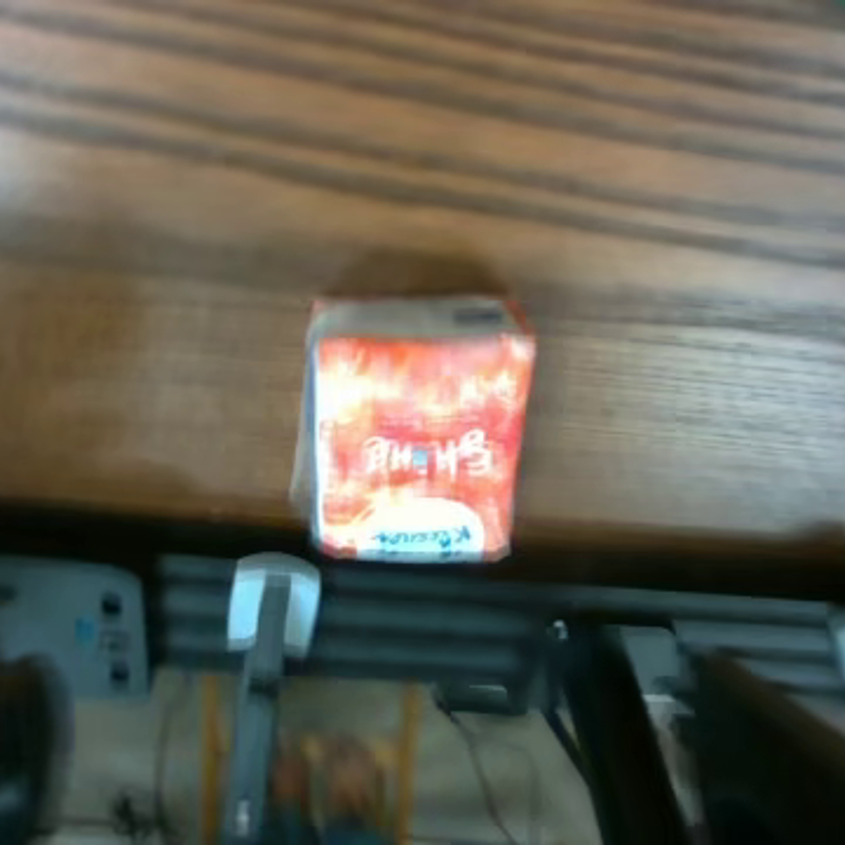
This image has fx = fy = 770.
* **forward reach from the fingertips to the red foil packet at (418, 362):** 9.8 centimeters
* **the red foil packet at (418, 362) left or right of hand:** right
